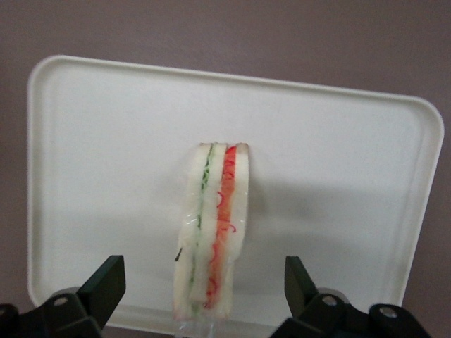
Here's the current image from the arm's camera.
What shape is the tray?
Rectangular with rounded corners
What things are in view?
A wrapped sandwich, a tray and two gripper fingers
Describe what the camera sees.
A wrapped sandwich with white bread and green and red layers lies on a pale rectangular tray. The tray rests on a plain brownish surface. Two black gripper fingers reach in from the bottom of the view.
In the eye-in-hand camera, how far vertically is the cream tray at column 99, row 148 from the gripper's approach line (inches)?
up 2.3
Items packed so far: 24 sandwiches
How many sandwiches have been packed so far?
24 sandwiches
